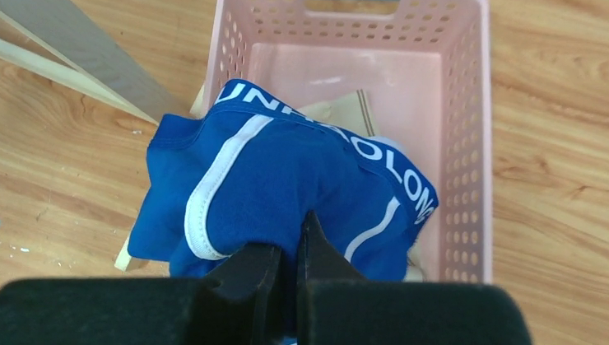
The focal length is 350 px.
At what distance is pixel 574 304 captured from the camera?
11.81 inches

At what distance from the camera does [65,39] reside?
166 mm

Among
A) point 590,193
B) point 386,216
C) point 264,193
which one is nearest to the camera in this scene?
point 264,193

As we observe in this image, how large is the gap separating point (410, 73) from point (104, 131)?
1.012 feet

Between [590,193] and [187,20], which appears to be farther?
[187,20]

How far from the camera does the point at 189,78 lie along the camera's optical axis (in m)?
0.359

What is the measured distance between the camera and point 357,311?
3.1 centimetres

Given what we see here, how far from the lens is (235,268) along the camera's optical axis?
8.4 cm

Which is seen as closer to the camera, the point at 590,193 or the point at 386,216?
the point at 386,216

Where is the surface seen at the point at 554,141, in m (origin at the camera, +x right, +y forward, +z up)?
(0.235, 0.326, 0.029)

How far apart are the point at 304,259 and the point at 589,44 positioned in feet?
1.326

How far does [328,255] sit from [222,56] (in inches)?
9.15

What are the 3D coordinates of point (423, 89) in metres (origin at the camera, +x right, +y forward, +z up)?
(0.115, 0.340, 0.080)

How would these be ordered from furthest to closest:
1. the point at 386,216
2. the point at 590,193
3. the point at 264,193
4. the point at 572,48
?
1. the point at 572,48
2. the point at 590,193
3. the point at 386,216
4. the point at 264,193

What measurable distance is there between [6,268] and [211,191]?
0.351m

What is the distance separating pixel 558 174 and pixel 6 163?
53.4 centimetres

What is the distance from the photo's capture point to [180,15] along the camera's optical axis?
0.372 metres

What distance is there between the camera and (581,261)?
0.306 metres

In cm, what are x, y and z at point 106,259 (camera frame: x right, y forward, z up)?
(-18.5, 33.2, -8.2)

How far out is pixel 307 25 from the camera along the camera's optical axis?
32.4 cm

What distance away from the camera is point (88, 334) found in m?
0.031

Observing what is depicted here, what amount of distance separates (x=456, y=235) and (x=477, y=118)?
9.4 centimetres

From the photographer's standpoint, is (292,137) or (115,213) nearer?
(292,137)
